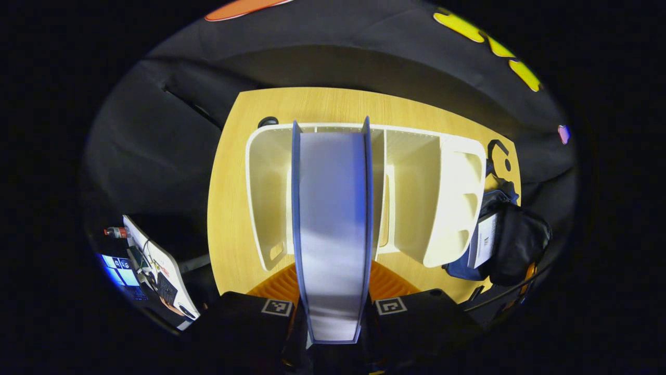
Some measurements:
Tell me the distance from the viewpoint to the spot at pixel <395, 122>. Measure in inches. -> About 14 inches
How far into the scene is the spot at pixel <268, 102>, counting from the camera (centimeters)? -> About 34 centimeters
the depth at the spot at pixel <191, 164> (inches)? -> About 19 inches
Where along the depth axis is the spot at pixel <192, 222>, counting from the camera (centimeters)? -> About 55 centimeters
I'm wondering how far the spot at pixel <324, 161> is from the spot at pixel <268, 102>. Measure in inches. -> About 14 inches
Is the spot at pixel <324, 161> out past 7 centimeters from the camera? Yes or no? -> Yes
